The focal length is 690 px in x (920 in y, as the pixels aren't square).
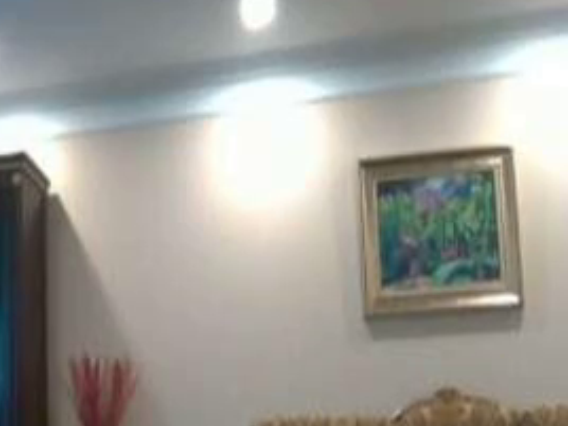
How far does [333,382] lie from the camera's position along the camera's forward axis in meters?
3.702

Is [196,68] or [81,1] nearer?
[81,1]

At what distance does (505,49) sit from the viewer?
13.287 feet

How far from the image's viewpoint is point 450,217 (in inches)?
152.47

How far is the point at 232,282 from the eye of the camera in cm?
382.7

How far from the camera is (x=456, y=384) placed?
3696 mm

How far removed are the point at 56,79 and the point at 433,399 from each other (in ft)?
8.186

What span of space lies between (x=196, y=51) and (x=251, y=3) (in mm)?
472

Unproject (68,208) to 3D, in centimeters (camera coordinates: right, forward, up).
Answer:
(-126.9, 394.2, 3.4)

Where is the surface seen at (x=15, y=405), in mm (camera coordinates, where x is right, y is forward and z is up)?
(-1395, 3359, -743)

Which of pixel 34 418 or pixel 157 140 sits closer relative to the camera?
pixel 34 418

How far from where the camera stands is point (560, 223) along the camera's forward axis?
3.858 metres

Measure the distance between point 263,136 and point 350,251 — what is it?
0.689 metres

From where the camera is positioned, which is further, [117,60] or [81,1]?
[117,60]

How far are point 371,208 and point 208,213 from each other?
34.79 inches

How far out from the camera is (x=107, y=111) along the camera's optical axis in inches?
160.02

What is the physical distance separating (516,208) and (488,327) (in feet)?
1.593

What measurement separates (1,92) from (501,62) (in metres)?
2.828

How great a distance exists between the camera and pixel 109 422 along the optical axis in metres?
3.552

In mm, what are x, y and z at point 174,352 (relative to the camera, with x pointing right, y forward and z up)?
(-606, 3746, -573)

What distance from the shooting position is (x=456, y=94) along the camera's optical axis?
4022mm
